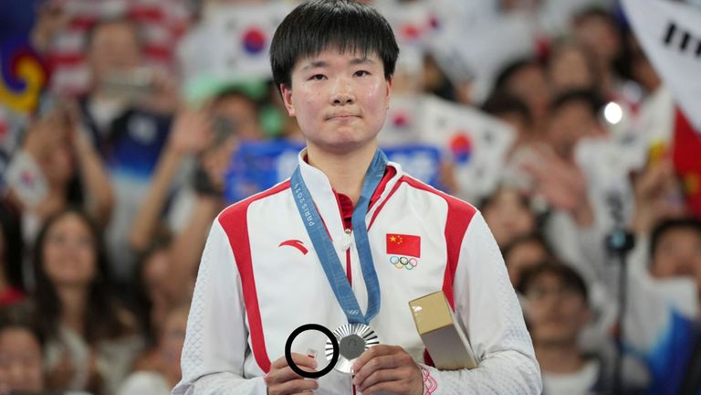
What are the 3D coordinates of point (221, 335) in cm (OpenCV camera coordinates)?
(-30, 32, 557)

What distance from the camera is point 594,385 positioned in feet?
43.2

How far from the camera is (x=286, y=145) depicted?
40.4ft

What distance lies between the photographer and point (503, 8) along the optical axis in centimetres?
2030

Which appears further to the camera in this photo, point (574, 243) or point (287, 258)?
point (574, 243)

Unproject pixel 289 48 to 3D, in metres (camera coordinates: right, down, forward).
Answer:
(-0.14, -0.35, 5.61)

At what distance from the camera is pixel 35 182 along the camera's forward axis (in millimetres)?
15398

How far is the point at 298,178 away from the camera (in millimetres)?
5750

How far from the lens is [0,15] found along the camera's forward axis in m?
17.6

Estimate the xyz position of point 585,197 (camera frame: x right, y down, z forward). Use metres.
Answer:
(1.53, 0.00, 15.66)

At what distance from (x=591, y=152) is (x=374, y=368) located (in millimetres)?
10807

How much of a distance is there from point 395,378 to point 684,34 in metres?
5.66

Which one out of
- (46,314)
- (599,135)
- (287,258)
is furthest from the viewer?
(599,135)

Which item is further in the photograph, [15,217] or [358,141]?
[15,217]

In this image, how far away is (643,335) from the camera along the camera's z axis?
14016 mm

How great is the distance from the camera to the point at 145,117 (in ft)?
52.9

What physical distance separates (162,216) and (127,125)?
0.70 metres

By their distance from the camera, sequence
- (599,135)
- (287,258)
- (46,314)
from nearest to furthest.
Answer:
(287,258)
(46,314)
(599,135)

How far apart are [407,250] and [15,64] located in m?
12.0

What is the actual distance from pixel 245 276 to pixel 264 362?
0.23m

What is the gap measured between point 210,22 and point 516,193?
351 cm

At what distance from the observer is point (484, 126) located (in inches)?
648

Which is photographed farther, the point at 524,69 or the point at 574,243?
the point at 524,69
